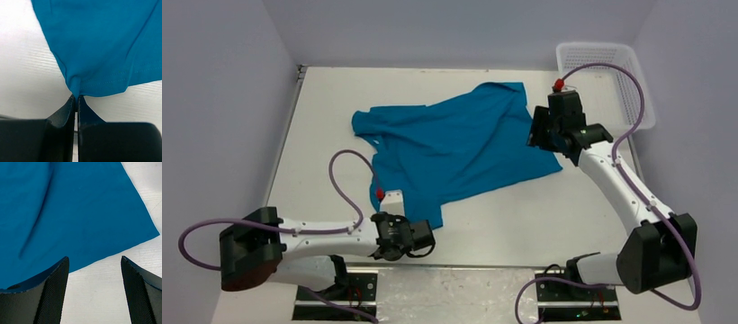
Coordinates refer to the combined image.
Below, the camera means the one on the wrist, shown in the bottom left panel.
fingers to the shirt @ column 50, row 204 forward along the gripper's axis: 6.7 in
L/R of the shirt @ column 50, row 204 w.r.t. gripper: Left
